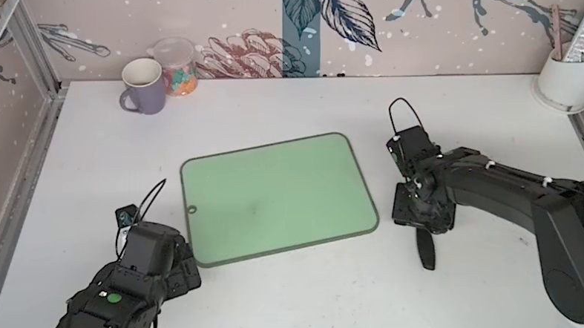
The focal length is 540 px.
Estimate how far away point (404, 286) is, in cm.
93.2
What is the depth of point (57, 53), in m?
1.214
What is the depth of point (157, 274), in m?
0.681
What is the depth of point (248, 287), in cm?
91.8
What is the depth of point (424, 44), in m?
1.232
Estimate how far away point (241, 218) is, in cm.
99.7
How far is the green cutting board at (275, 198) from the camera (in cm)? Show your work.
True span ≈ 35.6 cm
Edge pixels: (184, 215), (366, 180)
Span in the image = √((366 − 184)² + (215 − 180)²) = 185 px
Depth = focal length × true span / span in the image = 540 × 35.6 / 185 = 103.9 cm
